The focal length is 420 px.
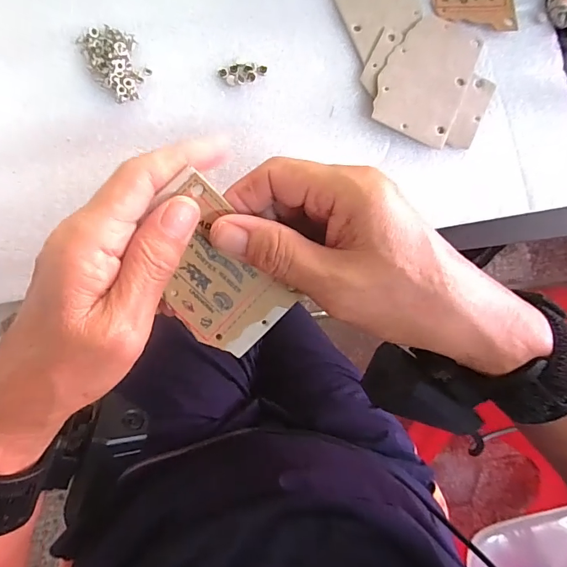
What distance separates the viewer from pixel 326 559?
0.28 m

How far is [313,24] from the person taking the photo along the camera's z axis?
27.5 centimetres

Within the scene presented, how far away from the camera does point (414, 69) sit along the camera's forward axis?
0.28 metres

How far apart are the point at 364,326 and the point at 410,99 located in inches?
6.74

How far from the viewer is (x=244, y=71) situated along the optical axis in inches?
10.39

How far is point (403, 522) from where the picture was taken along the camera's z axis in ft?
1.10

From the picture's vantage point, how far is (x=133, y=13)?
0.26 m

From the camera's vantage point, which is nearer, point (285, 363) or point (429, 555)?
point (429, 555)

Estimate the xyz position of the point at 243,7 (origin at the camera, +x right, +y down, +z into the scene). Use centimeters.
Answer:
(-2.7, -18.6, 27.0)

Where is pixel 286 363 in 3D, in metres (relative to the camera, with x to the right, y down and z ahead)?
(0.001, 0.089, 0.495)

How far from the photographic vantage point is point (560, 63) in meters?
0.30

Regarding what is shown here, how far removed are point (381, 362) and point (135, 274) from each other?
144mm

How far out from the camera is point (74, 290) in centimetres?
16.0

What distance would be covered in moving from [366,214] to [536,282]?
1156mm

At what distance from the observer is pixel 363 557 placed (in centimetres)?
29.1

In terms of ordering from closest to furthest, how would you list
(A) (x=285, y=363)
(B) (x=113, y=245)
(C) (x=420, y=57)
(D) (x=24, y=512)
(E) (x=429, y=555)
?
(B) (x=113, y=245) < (D) (x=24, y=512) < (C) (x=420, y=57) < (E) (x=429, y=555) < (A) (x=285, y=363)

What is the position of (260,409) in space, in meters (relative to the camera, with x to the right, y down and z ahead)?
(-0.025, 0.125, 0.437)

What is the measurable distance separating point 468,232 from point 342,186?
0.16 meters

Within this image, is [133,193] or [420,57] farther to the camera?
[420,57]

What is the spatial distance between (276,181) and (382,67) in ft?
0.48

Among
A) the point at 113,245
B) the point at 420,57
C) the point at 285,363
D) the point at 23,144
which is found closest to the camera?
the point at 113,245

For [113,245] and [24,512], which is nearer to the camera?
[113,245]

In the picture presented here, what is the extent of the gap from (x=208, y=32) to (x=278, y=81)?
58 mm
